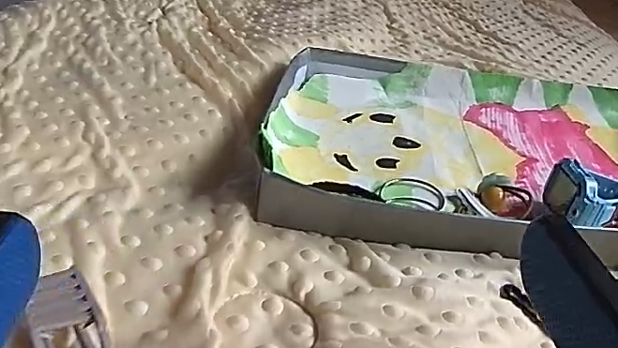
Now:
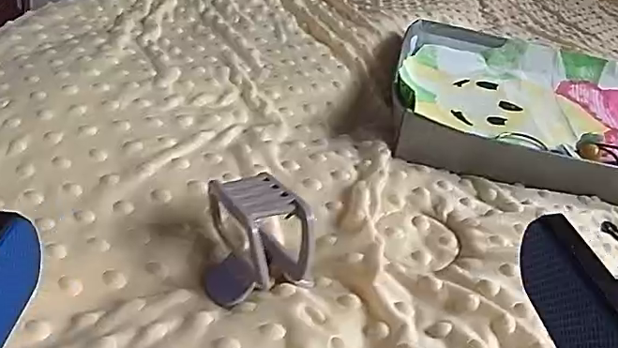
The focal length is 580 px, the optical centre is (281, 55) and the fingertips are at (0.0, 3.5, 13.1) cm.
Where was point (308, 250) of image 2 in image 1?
out of view
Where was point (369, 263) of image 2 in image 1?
out of view
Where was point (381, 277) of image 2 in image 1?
out of view
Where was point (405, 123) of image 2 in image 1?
[263, 185]
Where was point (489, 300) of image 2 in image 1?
out of view
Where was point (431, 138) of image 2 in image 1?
[294, 200]
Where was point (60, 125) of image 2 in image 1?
out of view
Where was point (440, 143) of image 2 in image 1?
[305, 206]
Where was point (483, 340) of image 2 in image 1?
out of view
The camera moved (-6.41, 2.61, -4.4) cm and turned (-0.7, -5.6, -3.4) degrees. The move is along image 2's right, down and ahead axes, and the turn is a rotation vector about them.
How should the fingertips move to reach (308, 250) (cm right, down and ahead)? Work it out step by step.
Match in image 1: out of view, so can't triangulate
Depth by eye ≈ 24.4 cm
Right of the camera ≈ 1.2 cm
Down from the camera ≈ 8.6 cm
Offset = (right, down, depth) - fingertips = (1.2, 8.6, 24.4) - (0.0, 3.5, 13.1) = (1.2, 5.1, 11.3) cm
Would closing now pinch that exact spot? no
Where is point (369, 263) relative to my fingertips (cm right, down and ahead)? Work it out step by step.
Match in image 1: out of view, so can't triangulate
Depth by eye ≈ 26.8 cm
Right of the camera ≈ 4.3 cm
Down from the camera ≈ 10.1 cm
Offset = (right, down, depth) - fingertips = (4.3, 10.1, 26.8) - (0.0, 3.5, 13.1) = (4.3, 6.6, 13.7) cm
Would closing now pinch that exact spot? no
